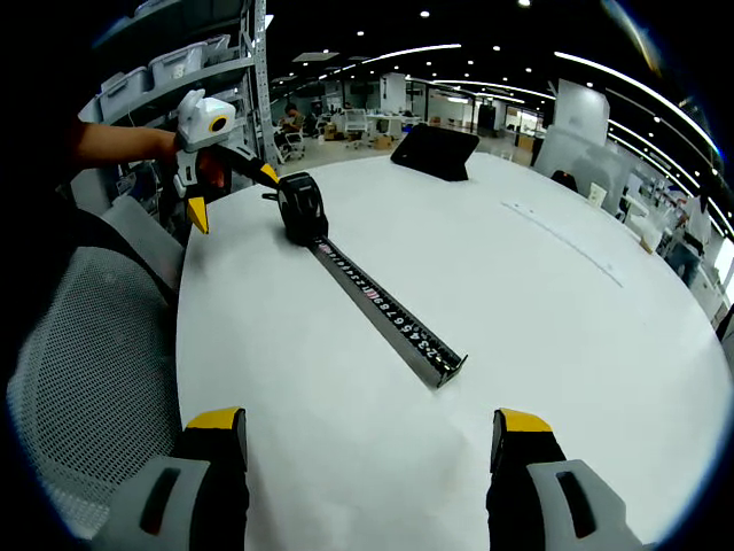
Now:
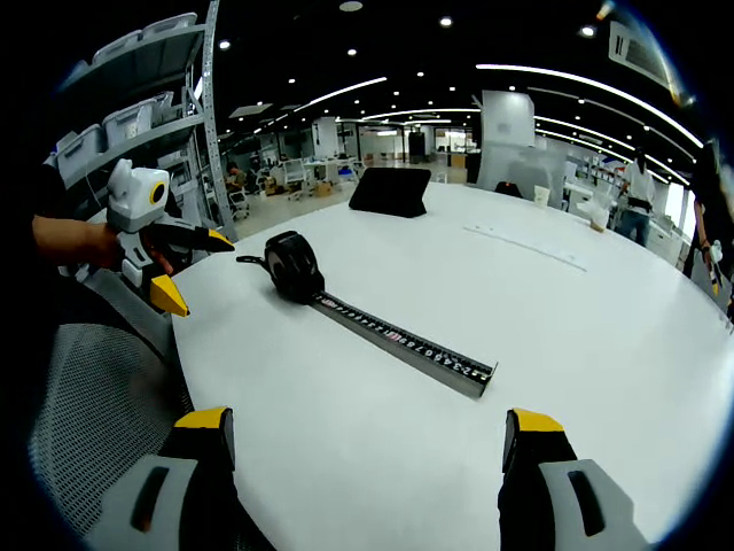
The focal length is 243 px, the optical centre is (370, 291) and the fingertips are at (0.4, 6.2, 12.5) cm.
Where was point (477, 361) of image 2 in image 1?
[447, 346]
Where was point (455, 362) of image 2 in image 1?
[424, 339]
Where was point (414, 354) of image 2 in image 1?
[385, 318]
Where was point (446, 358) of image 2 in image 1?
[415, 332]
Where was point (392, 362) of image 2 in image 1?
[363, 323]
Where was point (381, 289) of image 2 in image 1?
[384, 245]
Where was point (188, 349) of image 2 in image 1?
[192, 273]
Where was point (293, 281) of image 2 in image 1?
[294, 222]
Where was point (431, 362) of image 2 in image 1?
[398, 332]
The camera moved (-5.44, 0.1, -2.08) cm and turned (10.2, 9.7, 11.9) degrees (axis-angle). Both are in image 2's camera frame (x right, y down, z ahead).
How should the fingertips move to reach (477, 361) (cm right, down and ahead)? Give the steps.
In image 1: (447, 346)
Lens distortion: too large to triangulate
Estimated depth: about 19.2 cm
Right of the camera: about 9.3 cm
Down from the camera: about 6.1 cm
Offset = (right, down, depth) - fingertips = (9.3, 6.1, 19.2) - (0.4, 6.2, 12.5) = (8.9, -0.1, 6.7) cm
Is that point where the fingertips would close? no
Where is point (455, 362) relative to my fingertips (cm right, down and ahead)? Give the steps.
In image 1: (424, 339)
Lens distortion: too large to triangulate
Estimated depth: about 19.9 cm
Right of the camera: about 7.5 cm
Down from the camera: about 6.2 cm
Offset = (right, down, depth) - fingertips = (7.5, 6.2, 19.9) - (0.4, 6.2, 12.5) = (7.1, 0.0, 7.4) cm
Is that point where the fingertips would close? no
